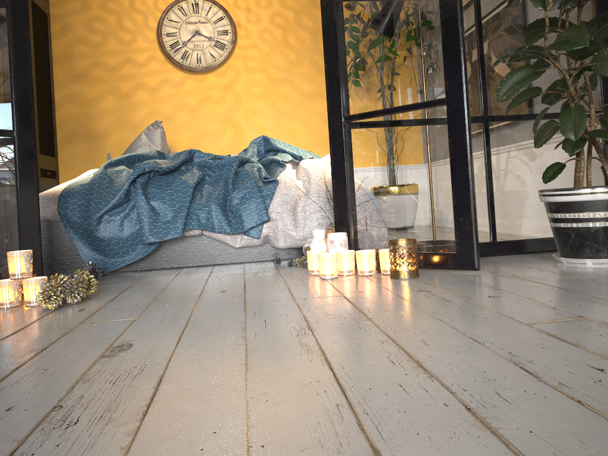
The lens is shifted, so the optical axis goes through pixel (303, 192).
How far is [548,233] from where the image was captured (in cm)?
247

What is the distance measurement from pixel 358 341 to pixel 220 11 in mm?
4375

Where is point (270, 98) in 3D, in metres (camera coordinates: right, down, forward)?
(-0.32, -0.89, 4.99)

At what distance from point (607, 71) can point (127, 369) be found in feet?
5.85

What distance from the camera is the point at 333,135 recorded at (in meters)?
2.35

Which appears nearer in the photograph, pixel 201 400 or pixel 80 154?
pixel 201 400

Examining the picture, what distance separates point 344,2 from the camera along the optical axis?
231 centimetres

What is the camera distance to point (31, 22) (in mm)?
4296

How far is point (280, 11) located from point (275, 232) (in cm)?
304

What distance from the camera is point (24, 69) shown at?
2182 mm

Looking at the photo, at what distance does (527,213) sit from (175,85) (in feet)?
11.5

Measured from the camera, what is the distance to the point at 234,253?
2.78 m

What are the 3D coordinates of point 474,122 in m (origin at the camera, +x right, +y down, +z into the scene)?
(0.79, -0.32, 2.43)

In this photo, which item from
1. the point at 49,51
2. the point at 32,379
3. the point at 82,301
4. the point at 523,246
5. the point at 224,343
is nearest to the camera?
the point at 32,379

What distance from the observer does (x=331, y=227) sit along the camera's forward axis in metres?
2.53

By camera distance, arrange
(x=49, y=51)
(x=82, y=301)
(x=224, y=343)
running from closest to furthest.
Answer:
(x=224, y=343) < (x=82, y=301) < (x=49, y=51)

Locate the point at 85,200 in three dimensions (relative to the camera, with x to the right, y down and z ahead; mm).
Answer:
(-1093, 41, 2623)

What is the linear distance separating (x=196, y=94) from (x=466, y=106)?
11.2ft

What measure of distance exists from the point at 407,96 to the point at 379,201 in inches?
17.7

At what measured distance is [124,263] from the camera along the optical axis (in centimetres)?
265

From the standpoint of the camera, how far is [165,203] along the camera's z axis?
104 inches

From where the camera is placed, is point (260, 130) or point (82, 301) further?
point (260, 130)

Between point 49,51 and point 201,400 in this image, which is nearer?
point 201,400
